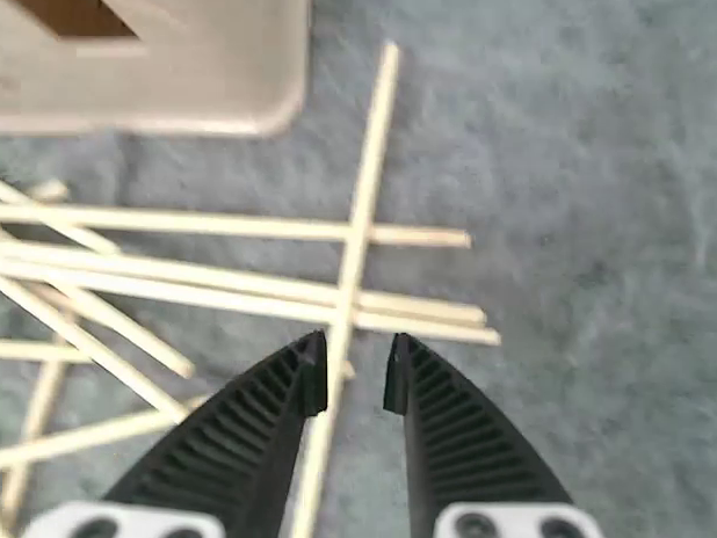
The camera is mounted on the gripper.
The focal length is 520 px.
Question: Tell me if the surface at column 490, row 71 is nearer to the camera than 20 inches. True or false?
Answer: true

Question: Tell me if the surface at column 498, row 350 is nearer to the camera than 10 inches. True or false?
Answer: true

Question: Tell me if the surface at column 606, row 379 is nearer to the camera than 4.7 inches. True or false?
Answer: false

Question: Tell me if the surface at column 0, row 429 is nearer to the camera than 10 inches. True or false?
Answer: true

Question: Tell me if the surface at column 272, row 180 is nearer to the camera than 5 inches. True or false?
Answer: false

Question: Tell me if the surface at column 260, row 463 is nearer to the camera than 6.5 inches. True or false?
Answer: true

